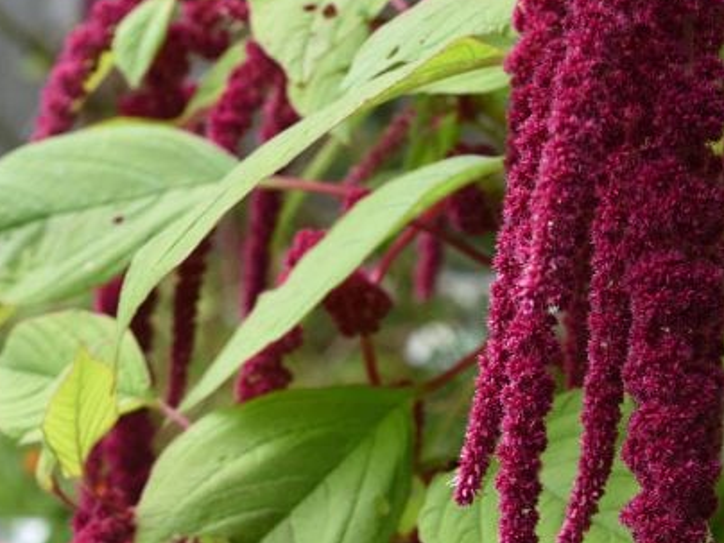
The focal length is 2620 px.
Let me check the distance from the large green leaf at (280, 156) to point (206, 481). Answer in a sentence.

The large green leaf at (280, 156) and point (206, 481) are 17.1 centimetres apart.

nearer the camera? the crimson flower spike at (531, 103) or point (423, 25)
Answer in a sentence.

Depth-wise, of the crimson flower spike at (531, 103) and point (423, 25), the nearer is the crimson flower spike at (531, 103).

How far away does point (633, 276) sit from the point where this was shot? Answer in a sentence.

Point (633, 276) appears at a camera distance of 84.7 centimetres.

